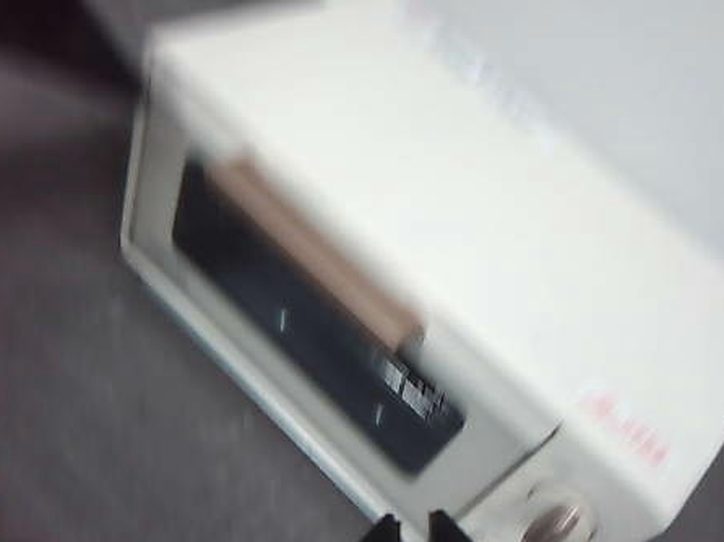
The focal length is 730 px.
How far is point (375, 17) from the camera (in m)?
0.484
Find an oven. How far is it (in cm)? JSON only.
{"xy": [528, 266], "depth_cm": 38.9}
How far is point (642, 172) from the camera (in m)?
0.735
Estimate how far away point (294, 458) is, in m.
0.502
